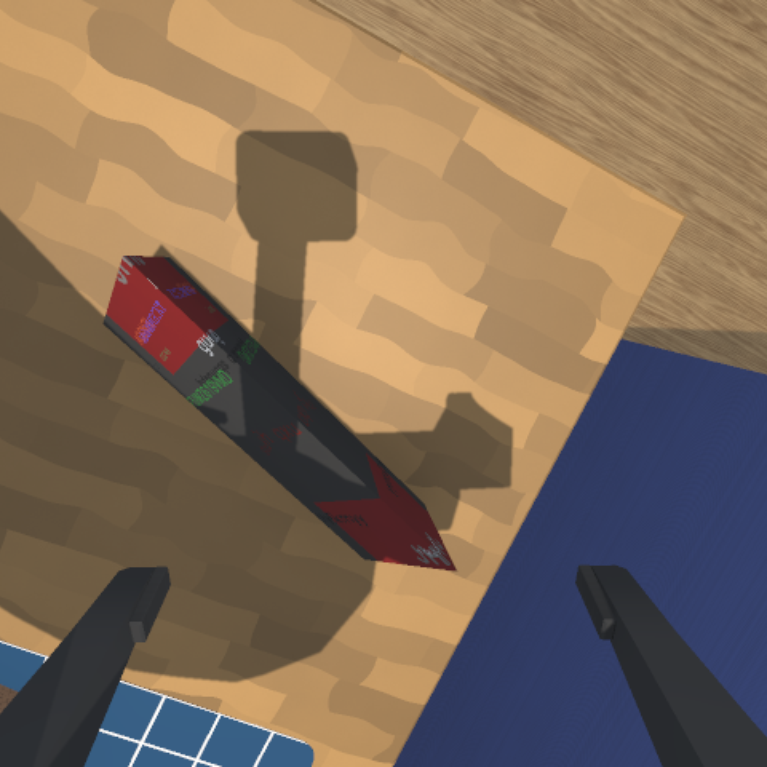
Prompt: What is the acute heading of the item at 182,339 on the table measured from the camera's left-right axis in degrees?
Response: About 46 degrees

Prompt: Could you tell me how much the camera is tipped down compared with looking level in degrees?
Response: About 76 degrees

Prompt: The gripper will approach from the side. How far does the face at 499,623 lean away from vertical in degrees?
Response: About 0 degrees

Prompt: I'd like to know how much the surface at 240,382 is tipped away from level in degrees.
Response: About 58 degrees

